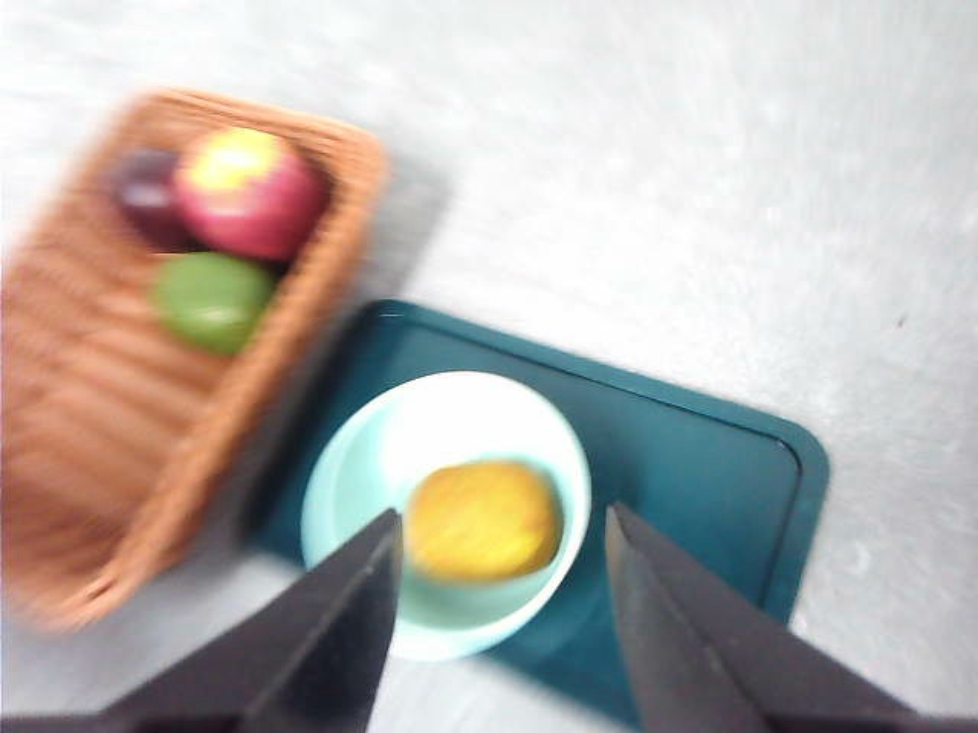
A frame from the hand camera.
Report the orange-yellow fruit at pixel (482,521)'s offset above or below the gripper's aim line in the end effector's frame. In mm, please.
99 mm down
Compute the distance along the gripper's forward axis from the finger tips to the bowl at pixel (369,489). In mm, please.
180 mm
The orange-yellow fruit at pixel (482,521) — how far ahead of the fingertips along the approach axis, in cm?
15 cm
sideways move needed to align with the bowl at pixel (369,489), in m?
0.06 m left
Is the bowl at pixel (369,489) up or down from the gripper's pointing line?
down
